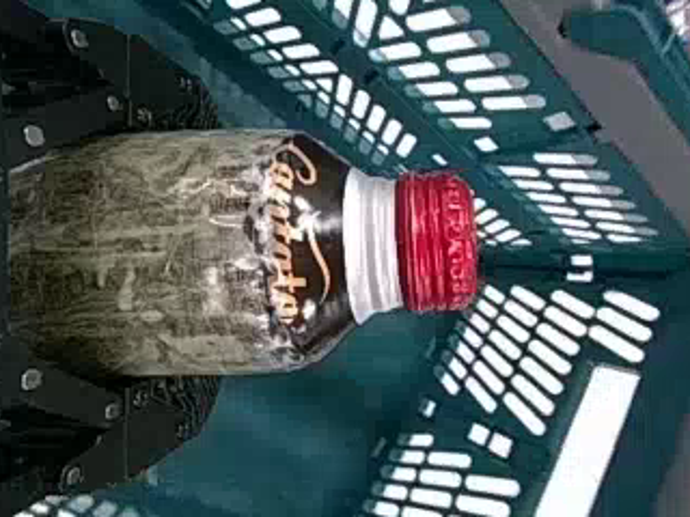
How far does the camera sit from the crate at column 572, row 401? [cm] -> 28.0
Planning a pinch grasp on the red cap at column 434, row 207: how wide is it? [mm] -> 22
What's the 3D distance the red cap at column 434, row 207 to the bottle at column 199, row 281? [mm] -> 64
